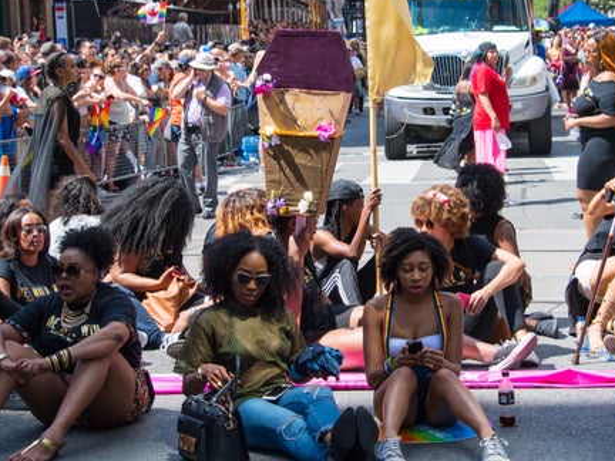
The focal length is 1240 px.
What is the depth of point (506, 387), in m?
5.779
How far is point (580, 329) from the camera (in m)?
7.098
